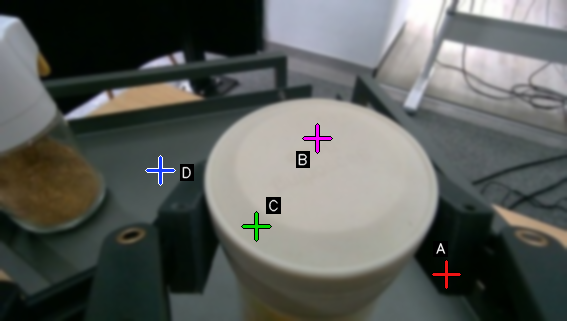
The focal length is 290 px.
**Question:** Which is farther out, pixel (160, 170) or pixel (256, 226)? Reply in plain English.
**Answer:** In terms of distance to the camera, between pixel (160, 170) and pixel (256, 226) the larger belongs to pixel (160, 170).

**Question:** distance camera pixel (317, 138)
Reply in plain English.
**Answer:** The camera's distance to pixel (317, 138) comes out to 8.4 centimeters.

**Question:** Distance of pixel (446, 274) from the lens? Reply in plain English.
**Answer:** Pixel (446, 274) has a depth from the camera of 7.5 centimeters.

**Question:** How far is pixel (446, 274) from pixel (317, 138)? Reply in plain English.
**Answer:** The segment joining pixel (446, 274) and pixel (317, 138) has a length of 4.9 centimeters.

